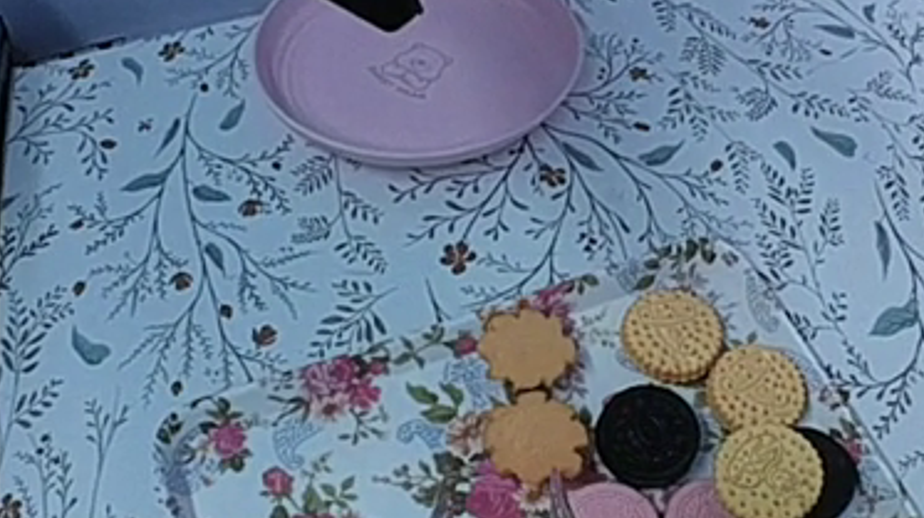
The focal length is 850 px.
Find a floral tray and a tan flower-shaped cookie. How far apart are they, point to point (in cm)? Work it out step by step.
Floral tray: at (328, 457), depth ≈ 35.0 cm
Tan flower-shaped cookie: at (526, 350), depth ≈ 37.3 cm
Gap in the image plane ≈ 9.7 cm
Depth gap = 37.3 − 35.0 = 2.3 cm
Total distance = √(gap in the image plane² + depth gap²) = √(9.7² + 2.3²) = 10.0 cm
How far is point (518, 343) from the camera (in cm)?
37.6
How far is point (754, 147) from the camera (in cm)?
48.5
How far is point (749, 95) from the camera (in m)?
0.515
